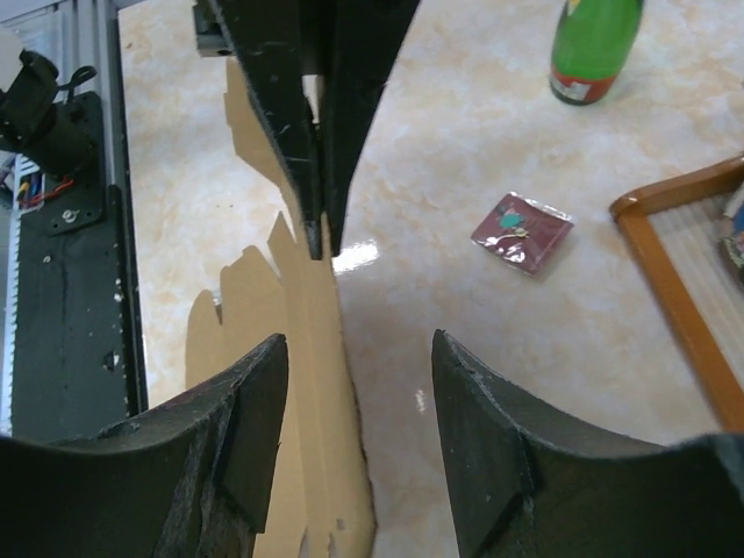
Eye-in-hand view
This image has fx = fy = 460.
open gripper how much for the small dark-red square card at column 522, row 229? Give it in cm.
6.8 cm
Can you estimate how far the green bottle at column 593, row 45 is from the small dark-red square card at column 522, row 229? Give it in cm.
16.8 cm
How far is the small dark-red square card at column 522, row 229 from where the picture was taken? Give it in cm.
40.8 cm
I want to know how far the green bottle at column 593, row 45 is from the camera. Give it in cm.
39.0 cm
